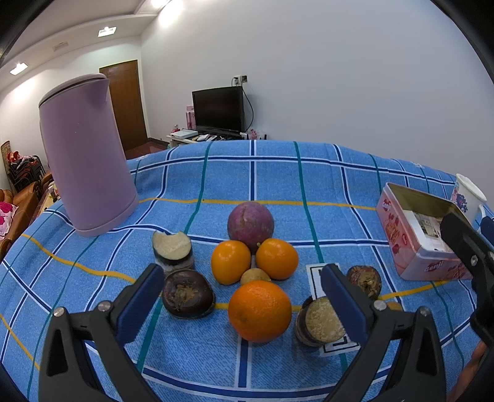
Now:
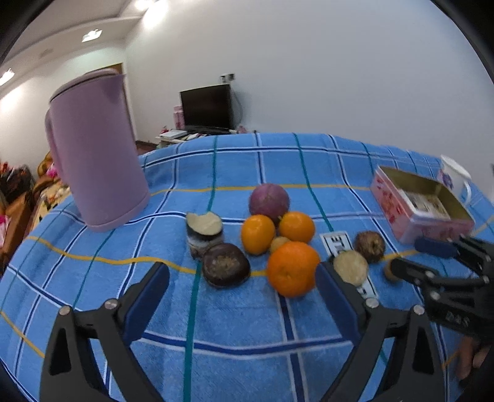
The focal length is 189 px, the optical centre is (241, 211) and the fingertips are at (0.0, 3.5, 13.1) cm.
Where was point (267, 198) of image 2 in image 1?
[245, 222]
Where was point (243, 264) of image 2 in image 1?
[205, 296]
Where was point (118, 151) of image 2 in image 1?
[102, 157]
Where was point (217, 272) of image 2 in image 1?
[175, 302]
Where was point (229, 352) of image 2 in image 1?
[178, 384]
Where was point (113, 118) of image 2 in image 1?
[98, 124]
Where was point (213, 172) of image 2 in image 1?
[202, 182]
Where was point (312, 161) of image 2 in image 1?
[312, 174]
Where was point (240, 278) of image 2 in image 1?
[200, 310]
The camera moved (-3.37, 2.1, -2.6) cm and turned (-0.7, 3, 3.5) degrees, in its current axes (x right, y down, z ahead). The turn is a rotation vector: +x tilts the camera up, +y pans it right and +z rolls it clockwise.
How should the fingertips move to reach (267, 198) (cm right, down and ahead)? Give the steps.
In image 1: (245, 222)
Lens distortion: small
With the camera's turn undone = (245, 222) rotated by (0.7, -3, -3.5) degrees = (236, 220)
Disparity in x = 236 − 267 = -31 px
Pixels from centre = 236 − 241 = -5 px
Depth = (focal length × move right − pixels from centre × move ahead) ÷ disparity = (189 × (-3.37) − (-5) × (-2.6)) ÷ (-31) = (-636.93 − 13) ÷ (-31) = -649.93 ÷ (-31) = 21.0 cm
Right of the camera = (x − centre x) × depth ÷ focal length = (267 − 241) × 21.0 ÷ 189 = 2.9 cm
Down from the camera = (y − centre y) × depth ÷ focal length = (198 − 211) × 21.0 ÷ 189 = -1.4 cm
Offset = (right, down, depth) − fingertips = (2.9, -1.4, 21.0) − (0.0, 3.5, 13.1) = (2.9, -4.9, 7.9) cm
Is that point where the fingertips would close? no
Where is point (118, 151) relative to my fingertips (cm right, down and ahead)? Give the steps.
In image 1: (102, 157)
Lens distortion: too large to triangulate
Depth by eye ≈ 21.4 cm
Right of the camera ≈ -17.3 cm
Down from the camera ≈ -8.4 cm
Offset = (right, down, depth) − fingertips = (-17.3, -8.4, 21.4) − (0.0, 3.5, 13.1) = (-17.3, -11.9, 8.3) cm
Is that point where the fingertips would close? no
